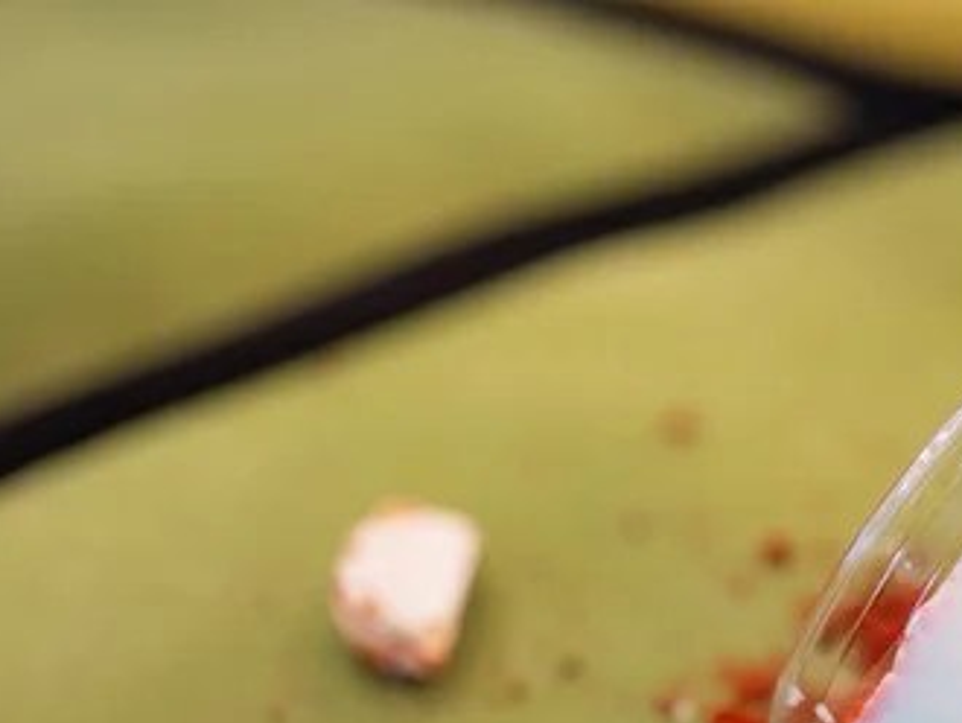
Q: Q: distance between the cake crumb at pixel column 406, row 587 and the surface at column 902, row 228?
A: 0.182 metres
Q: distance camera the cake crumb at pixel column 406, row 587
A: 0.409 metres
Q: How far is the surface at column 499, row 470 from me, looking through this camera?
A: 0.458 metres
Q: Nearer to camera: the surface at column 48, row 526, or the surface at column 902, row 228?
A: The surface at column 48, row 526
Q: From the viewpoint of this shot, is the surface at column 135, row 604 under 0.9 metres away?
A: Yes
Q: dist the surface at column 499, row 470 to the surface at column 135, row 604?
A: 0.074 metres
